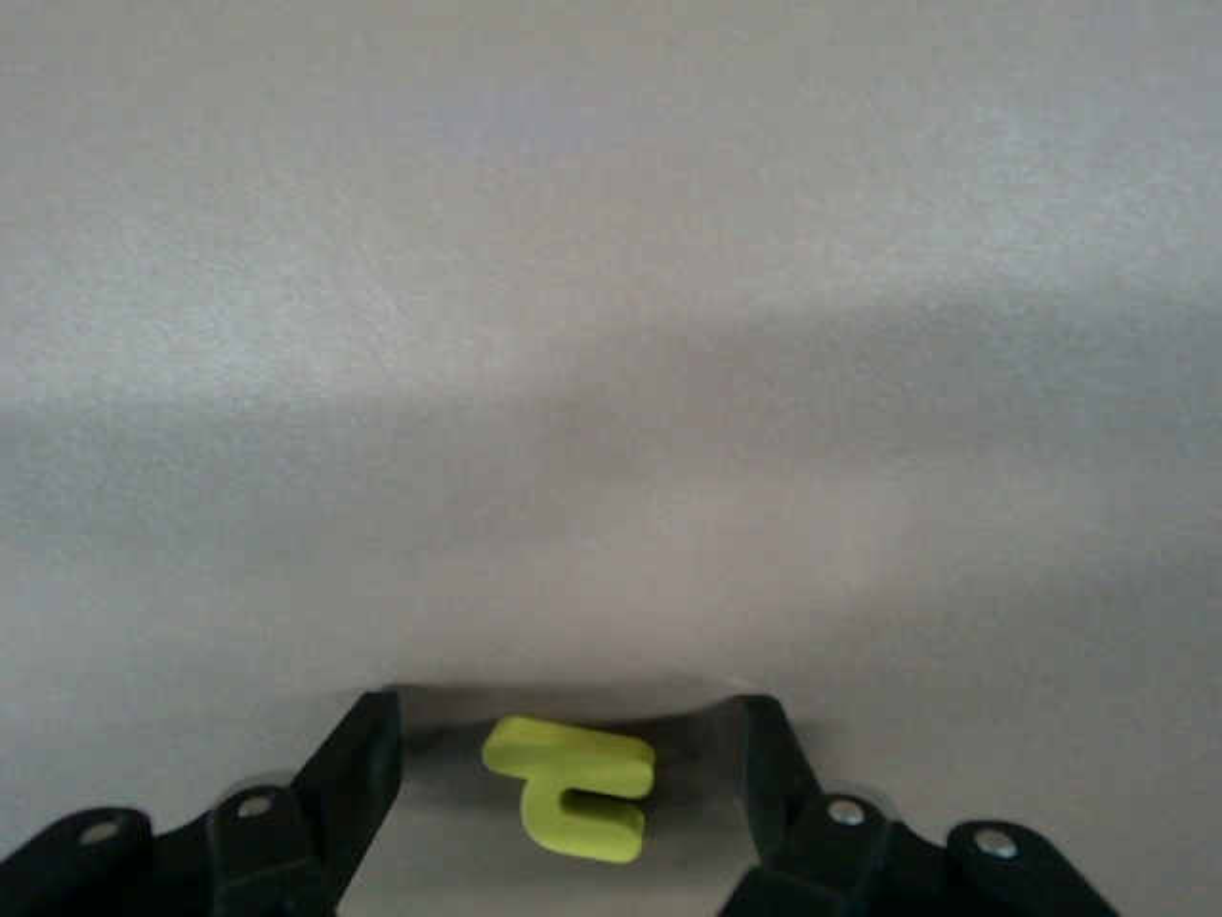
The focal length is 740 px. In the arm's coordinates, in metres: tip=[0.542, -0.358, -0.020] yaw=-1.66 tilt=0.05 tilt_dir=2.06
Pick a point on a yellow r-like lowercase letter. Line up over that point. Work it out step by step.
Yellow r-like lowercase letter: at (571, 784)
Going straight down, the gripper lands at: (570, 746)
Gap right in the picture ≈ 0.003 m
Gap up in the picture ≈ 0.002 m
Picture right, in the arm's axes = (cos(yaw), sin(yaw)) = (cos(-1.66), sin(-1.66)) = (-0.089, -0.996)
Picture up, in the arm's axes = (-sin(yaw), cos(yaw)) = (0.996, -0.089)
Move = gap right × picture right + gap up × picture up = 0.003 × (-0.089, -0.996) + 0.002 × (0.996, -0.089) = (0.002, -0.003) m
Goal = tip + move = (0.542, -0.358) + (0.002, -0.003) = (0.544, -0.361) m
Distance to move = √(0.002² + (-0.003)²) = 0.004 m
Lined up before the move (within 0.02 m)? 0.004 < 0.02, so yes
